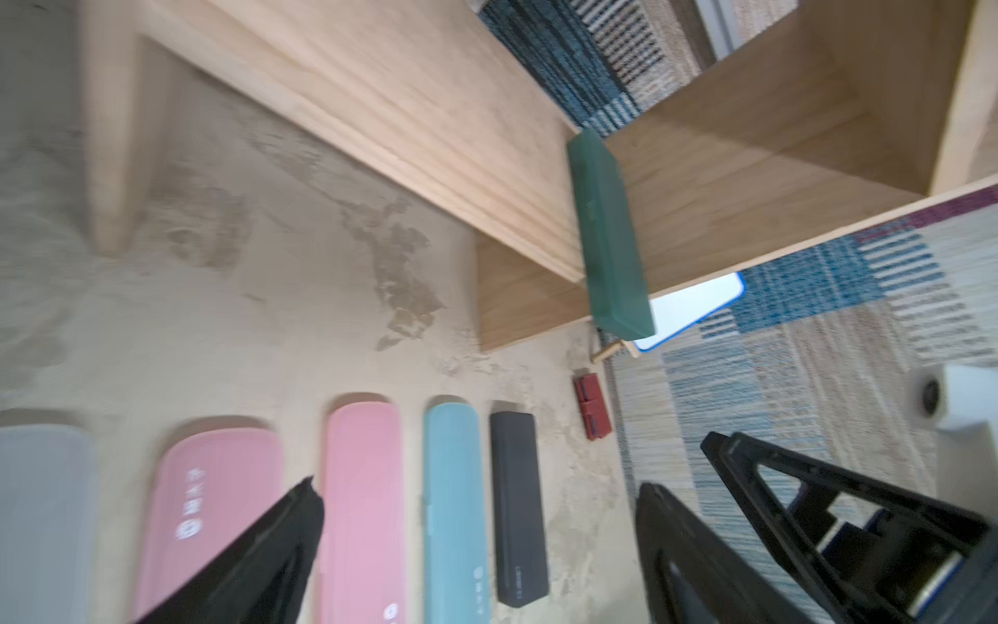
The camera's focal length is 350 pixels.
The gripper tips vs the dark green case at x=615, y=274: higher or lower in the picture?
The gripper tips are lower in the picture.
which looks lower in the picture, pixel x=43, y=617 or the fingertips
In the picture, pixel x=43, y=617 appears lower than the fingertips.
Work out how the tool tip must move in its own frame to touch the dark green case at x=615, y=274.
Go 0.11 metres right, 0.02 metres down and 0.21 metres forward.
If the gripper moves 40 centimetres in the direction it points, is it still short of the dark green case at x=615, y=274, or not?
No
